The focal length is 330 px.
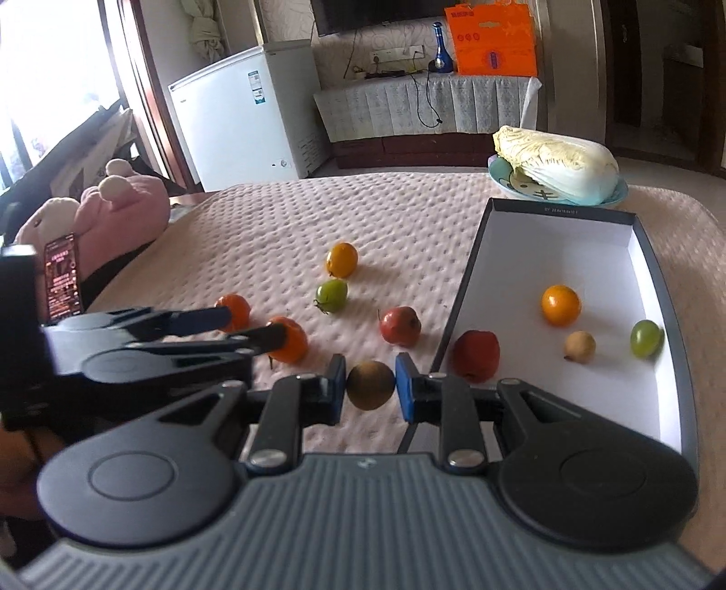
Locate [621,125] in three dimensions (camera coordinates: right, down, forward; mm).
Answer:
(2247, -1360, 2121)

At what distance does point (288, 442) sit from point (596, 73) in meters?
2.239

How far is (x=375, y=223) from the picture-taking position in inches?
16.93

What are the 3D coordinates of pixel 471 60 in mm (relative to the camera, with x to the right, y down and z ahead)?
(506, -1072, 1347)

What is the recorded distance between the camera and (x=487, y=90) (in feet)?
4.551

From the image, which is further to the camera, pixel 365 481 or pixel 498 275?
pixel 498 275

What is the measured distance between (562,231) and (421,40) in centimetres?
194.6

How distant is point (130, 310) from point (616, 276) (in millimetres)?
425

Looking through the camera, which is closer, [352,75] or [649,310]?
[649,310]

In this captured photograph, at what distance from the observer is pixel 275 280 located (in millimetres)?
371

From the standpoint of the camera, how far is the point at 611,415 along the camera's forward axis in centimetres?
16.9

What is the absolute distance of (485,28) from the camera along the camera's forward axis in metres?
1.180

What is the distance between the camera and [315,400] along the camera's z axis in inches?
3.53

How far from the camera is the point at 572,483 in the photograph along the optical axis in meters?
0.043

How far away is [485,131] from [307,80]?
1.121m

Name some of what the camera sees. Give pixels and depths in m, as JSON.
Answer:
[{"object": "pink quilted bed", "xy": [272, 218], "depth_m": 0.507}, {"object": "small brown round fruit", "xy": [370, 384], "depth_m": 0.122}]

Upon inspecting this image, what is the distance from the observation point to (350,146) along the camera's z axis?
1.892 meters

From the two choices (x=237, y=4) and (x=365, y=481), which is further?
(x=237, y=4)
